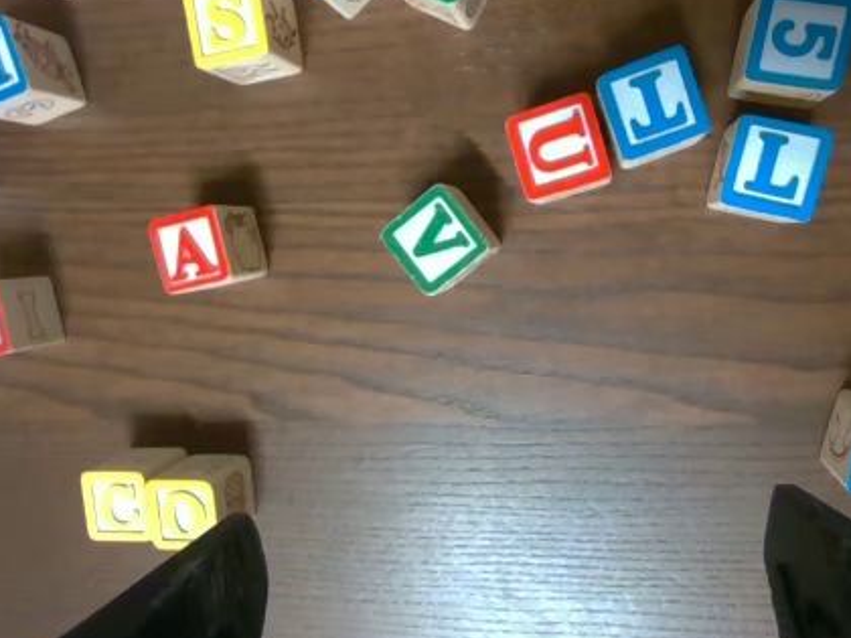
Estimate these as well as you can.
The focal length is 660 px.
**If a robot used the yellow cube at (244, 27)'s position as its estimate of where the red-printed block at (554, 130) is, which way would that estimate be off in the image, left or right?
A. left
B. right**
A

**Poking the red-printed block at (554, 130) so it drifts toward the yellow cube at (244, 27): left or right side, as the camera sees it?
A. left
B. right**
B

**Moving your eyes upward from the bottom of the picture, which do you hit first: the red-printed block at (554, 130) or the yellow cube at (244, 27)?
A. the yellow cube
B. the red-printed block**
B

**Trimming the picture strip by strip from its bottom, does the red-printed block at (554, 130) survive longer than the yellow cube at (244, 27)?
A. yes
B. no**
B

